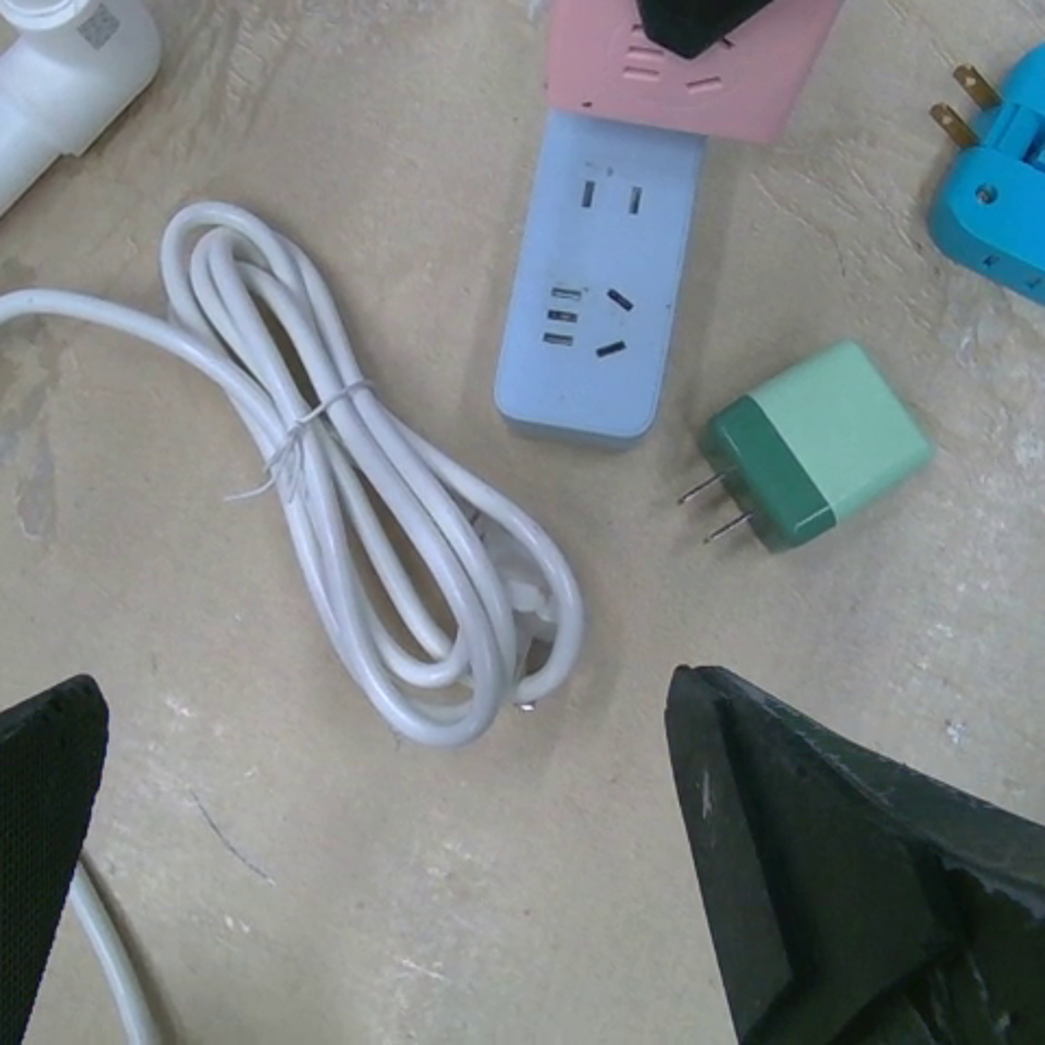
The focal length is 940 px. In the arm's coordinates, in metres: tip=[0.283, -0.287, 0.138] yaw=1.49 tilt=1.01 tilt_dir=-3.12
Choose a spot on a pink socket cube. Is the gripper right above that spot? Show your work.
Pink socket cube: pixel (721, 96)
Going straight down, the gripper lands at: (466, 681)
Error right in the picture ~ 0.063 m
Error up in the picture ~ 0.131 m
Picture right, in the arm's axes = (cos(yaw), sin(yaw)) = (cos(1.49), sin(1.49)) = (0.081, 0.997)
Picture up, in the arm's axes = (-sin(yaw), cos(yaw)) = (-0.997, 0.081)
Move = error right * picture right + error up * picture up = 0.063 * (0.081, 0.997) + 0.131 * (-0.997, 0.081) = (-0.126, 0.073) m
Target = tip + move = (0.283, -0.287) + (-0.126, 0.073) = (0.157, -0.214) m
Distance to move = sqrt((-0.126)**2 + 0.073**2) = 0.146 m
Lined up (within 0.02 m)? 0.146 >= 0.02, so no
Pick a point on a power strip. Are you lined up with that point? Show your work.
Power strip: pixel (593, 305)
Going straight down, the gripper lands at: (466, 681)
Error right in the picture ~ 0.033 m
Error up in the picture ~ 0.099 m
Picture right, in the arm's axes = (cos(yaw), sin(yaw)) = (cos(1.49), sin(1.49)) = (0.081, 0.997)
Picture up, in the arm's axes = (-sin(yaw), cos(yaw)) = (-0.997, 0.081)
Move = error right * picture right + error up * picture up = 0.033 * (0.081, 0.997) + 0.099 * (-0.997, 0.081) = (-0.096, 0.041) m
Target = tip + move = (0.283, -0.287) + (-0.096, 0.041) = (0.187, -0.246) m
Distance to move = sqrt((-0.096)**2 + 0.041**2) = 0.104 m
Lined up (within 0.02 m)? 0.104 >= 0.02, so no
